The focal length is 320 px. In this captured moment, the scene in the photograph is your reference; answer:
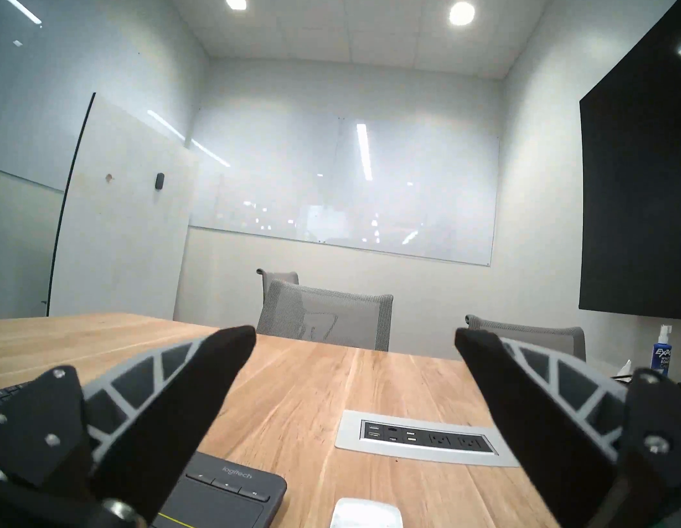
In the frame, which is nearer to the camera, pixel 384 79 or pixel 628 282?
pixel 628 282

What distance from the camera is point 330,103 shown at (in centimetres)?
290.1

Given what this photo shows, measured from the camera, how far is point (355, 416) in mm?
479

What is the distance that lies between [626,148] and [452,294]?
1848 mm

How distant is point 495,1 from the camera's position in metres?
1.833

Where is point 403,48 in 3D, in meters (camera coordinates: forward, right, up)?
(2.549, 0.555, 1.917)

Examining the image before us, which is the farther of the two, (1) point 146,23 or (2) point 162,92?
(2) point 162,92

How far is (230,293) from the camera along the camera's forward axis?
290.0 centimetres

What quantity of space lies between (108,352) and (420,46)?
10.000ft

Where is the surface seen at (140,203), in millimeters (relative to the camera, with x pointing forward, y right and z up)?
(2200, -1472, 435)

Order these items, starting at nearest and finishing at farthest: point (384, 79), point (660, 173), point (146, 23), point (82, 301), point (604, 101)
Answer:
1. point (660, 173)
2. point (604, 101)
3. point (82, 301)
4. point (146, 23)
5. point (384, 79)

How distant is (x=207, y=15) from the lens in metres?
2.456

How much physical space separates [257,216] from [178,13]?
2019 millimetres

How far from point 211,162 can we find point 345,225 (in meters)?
1.484

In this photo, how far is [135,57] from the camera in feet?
6.991

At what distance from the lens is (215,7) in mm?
2354

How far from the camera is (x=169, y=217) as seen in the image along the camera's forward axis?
8.361 feet
